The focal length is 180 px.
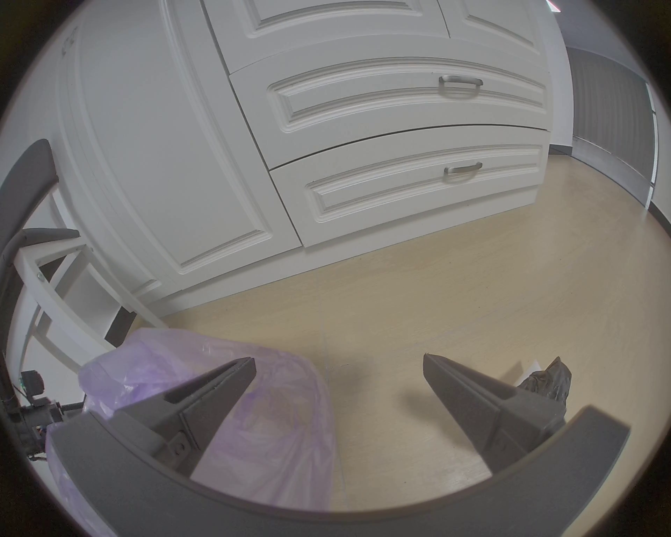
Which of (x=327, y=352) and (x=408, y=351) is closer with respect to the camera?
(x=408, y=351)

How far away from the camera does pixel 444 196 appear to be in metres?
0.367

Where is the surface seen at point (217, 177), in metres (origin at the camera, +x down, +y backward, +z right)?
(-0.170, -0.280, -0.219)

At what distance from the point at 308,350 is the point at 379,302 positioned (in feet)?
0.538

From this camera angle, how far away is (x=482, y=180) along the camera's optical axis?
0.345 m

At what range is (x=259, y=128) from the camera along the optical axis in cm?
24.0

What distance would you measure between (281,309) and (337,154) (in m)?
0.348

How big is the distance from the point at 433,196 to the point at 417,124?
0.162 metres

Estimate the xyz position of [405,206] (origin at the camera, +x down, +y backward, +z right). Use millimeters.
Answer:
(-137, -376, 158)

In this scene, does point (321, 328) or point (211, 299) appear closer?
point (321, 328)

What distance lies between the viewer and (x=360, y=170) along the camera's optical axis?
12.43 inches

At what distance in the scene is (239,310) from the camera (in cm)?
44.6

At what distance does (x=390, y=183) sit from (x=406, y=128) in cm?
11.1

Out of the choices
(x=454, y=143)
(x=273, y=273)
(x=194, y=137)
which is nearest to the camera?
(x=194, y=137)

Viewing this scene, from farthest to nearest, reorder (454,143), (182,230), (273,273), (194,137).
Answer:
1. (273,273)
2. (182,230)
3. (454,143)
4. (194,137)

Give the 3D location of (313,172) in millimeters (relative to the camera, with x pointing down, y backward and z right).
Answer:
(-176, -306, -40)

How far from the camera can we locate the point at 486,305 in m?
0.271

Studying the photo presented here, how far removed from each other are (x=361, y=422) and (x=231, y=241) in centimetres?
42.7

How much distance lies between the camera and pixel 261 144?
25.8cm

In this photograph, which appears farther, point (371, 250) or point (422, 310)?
point (371, 250)

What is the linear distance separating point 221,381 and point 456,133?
1.594 ft

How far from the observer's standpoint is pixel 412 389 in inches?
8.88

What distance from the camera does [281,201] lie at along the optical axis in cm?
33.8
